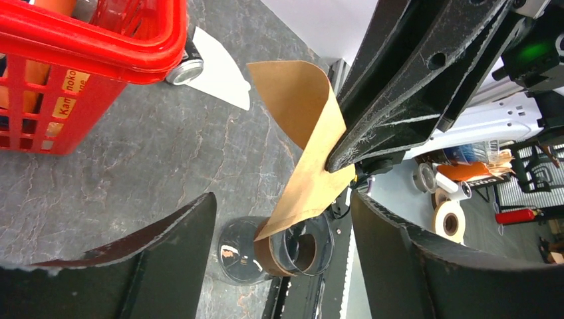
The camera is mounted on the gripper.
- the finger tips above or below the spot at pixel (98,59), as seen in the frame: below
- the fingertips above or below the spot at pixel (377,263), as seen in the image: above
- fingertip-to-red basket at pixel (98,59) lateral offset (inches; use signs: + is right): -3.0
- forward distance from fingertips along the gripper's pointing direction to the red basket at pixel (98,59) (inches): 1.1
